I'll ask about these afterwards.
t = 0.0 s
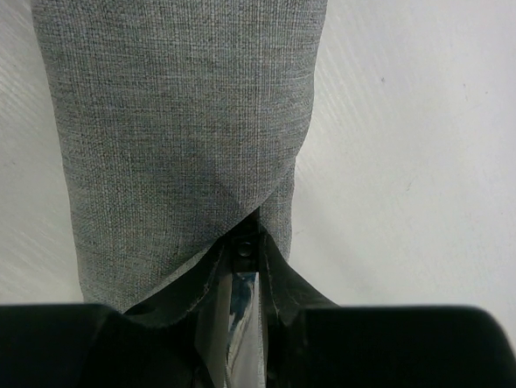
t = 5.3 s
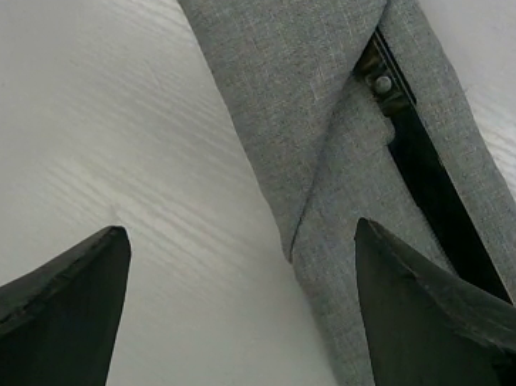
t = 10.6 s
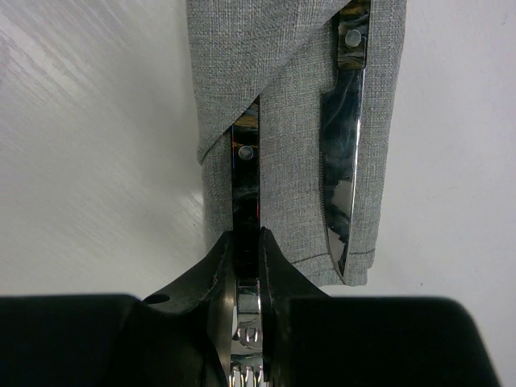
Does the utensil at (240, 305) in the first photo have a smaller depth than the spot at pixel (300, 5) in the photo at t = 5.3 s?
yes

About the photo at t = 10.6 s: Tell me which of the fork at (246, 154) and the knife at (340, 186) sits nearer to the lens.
fork

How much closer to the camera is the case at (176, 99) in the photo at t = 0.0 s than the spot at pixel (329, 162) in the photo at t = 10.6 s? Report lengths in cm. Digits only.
4.8

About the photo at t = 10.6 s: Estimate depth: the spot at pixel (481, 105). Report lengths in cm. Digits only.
18.1

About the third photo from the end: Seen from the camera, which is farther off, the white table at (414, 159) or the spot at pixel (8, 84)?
white table at (414, 159)

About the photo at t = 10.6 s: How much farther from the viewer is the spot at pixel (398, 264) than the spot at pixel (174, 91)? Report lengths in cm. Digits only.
8.8

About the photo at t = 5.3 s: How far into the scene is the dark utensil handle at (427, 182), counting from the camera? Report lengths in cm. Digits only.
21.8

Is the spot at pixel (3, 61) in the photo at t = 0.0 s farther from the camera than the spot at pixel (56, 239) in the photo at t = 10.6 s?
no

